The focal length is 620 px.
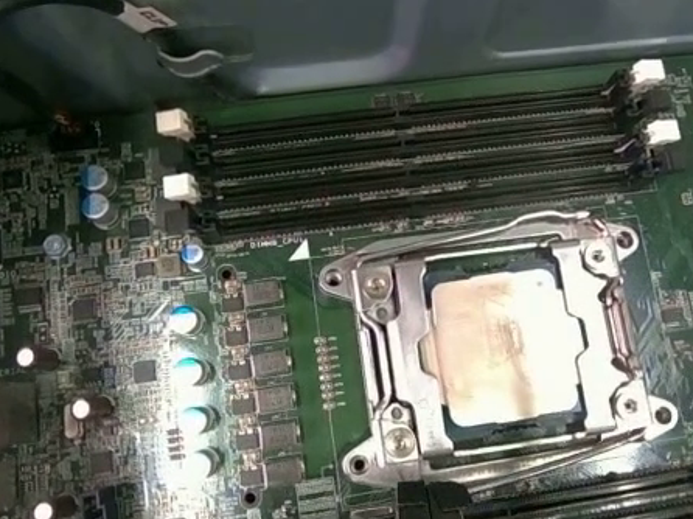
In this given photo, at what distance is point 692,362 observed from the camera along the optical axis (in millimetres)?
184

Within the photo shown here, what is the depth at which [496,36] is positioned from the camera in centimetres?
18.8

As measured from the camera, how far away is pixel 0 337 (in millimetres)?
186

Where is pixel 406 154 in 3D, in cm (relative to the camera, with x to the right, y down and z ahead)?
(1.9, -3.3, 19.6)

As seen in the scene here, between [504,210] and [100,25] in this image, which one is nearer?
[100,25]

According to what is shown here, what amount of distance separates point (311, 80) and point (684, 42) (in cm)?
12.6

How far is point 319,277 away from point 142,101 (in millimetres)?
79

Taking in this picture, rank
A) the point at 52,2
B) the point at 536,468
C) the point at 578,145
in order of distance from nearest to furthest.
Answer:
the point at 52,2
the point at 536,468
the point at 578,145

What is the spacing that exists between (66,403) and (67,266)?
4.1cm

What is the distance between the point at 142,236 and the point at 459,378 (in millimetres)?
105

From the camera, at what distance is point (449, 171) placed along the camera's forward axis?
19.5cm

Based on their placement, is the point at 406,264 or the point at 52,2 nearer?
the point at 52,2

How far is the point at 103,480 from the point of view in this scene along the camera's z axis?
0.583ft

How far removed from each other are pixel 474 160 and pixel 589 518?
0.372 feet

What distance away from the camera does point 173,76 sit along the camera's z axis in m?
0.187

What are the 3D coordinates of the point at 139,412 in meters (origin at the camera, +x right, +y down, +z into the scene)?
(-0.060, 0.044, 0.182)

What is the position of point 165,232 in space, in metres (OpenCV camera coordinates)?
(-0.055, -0.008, 0.193)

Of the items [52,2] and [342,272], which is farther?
[342,272]

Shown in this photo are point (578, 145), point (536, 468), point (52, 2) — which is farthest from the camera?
point (578, 145)

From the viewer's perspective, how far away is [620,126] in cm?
19.6

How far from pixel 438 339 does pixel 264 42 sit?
10.0 centimetres

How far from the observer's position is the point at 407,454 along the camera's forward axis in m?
0.176

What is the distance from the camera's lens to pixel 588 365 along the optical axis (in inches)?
6.99
